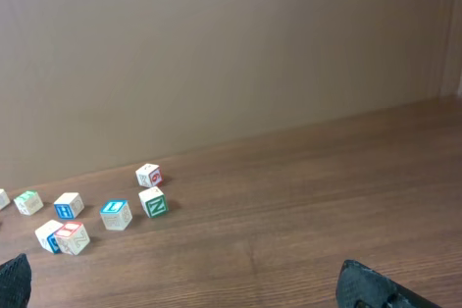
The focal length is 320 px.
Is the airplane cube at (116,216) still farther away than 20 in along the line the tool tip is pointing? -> Nope
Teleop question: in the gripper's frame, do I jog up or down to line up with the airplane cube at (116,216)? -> Down
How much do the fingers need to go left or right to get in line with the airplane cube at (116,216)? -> 95 mm left
